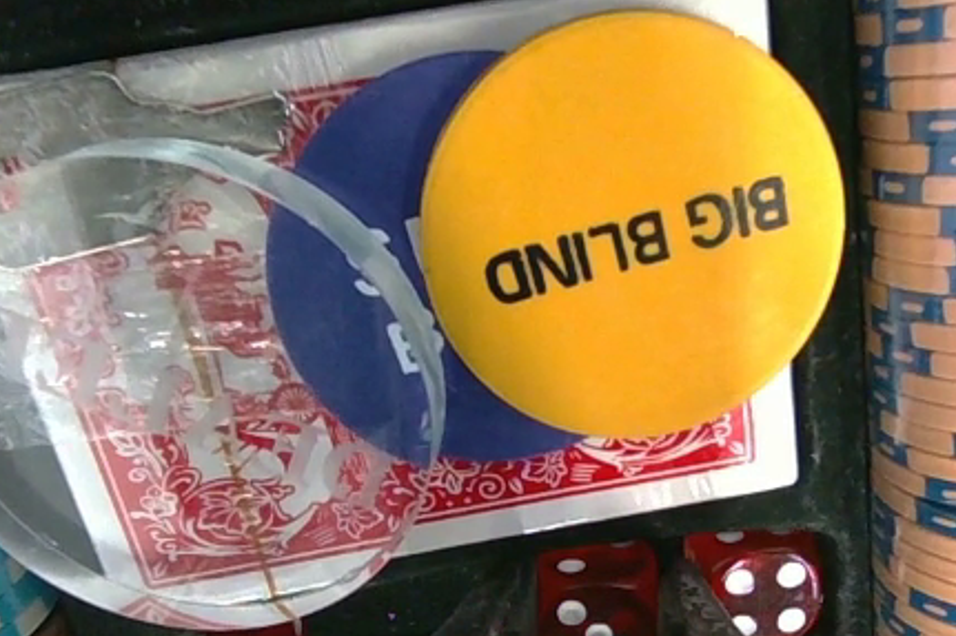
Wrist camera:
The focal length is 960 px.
The red die at column 595, row 581 is located 15 mm from the end effector's fingertips.
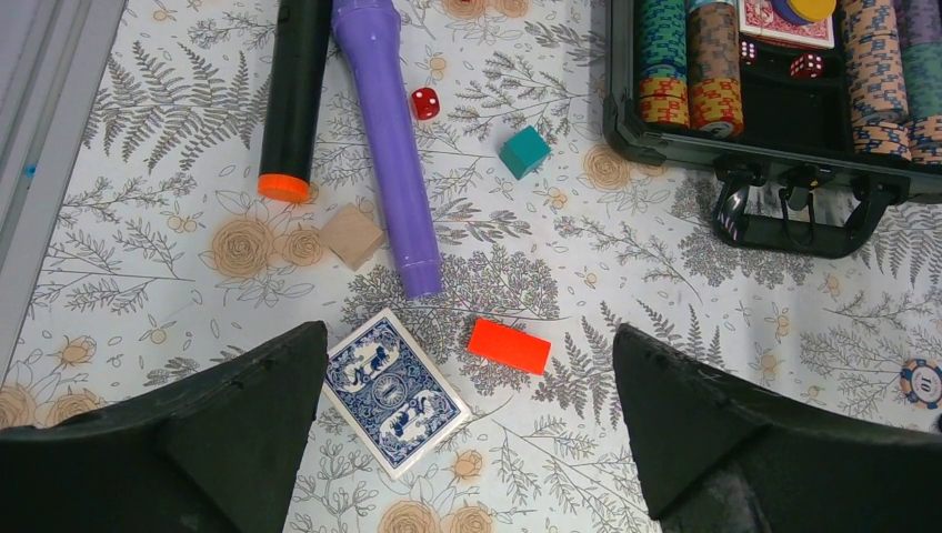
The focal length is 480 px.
The red die at column 427, row 106 is located 248 mm from the end effector's fingertips.
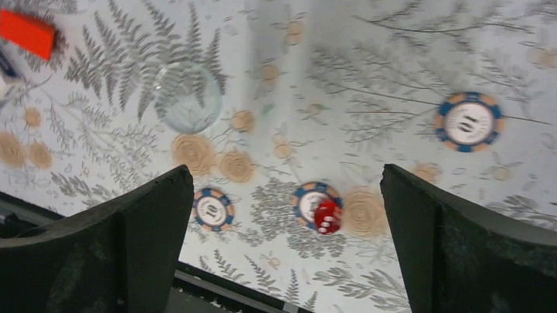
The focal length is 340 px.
The red die at column 327, row 212 is located 109 mm from the end effector's fingertips.
